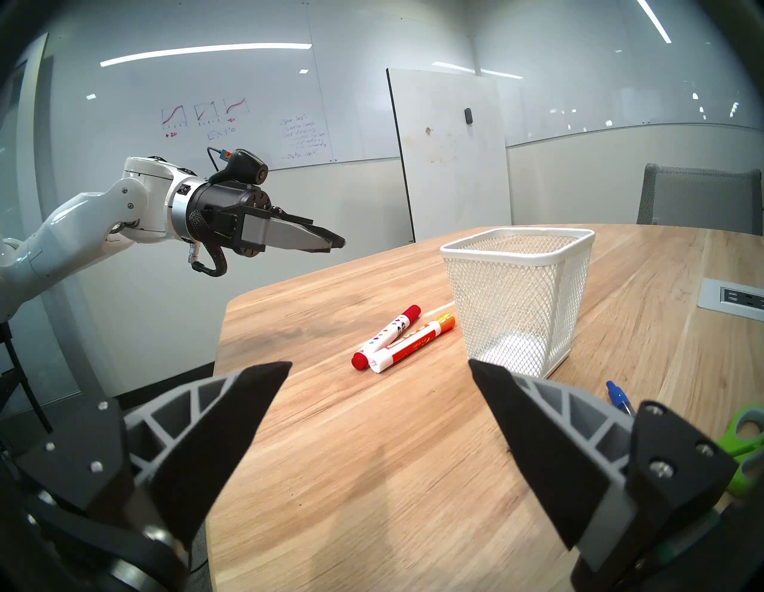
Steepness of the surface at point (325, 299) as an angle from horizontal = 0 deg
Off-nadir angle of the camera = 72 deg
